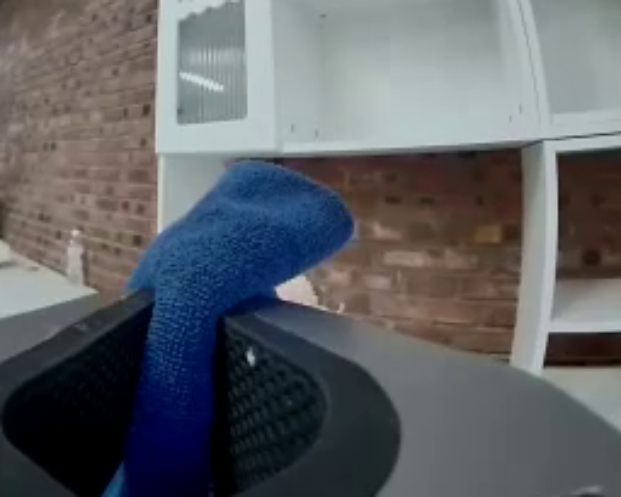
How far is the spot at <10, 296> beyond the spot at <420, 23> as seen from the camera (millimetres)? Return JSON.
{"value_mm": 358}
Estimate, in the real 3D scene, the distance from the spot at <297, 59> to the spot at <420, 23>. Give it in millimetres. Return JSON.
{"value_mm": 286}
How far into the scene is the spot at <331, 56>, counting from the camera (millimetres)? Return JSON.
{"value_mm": 776}
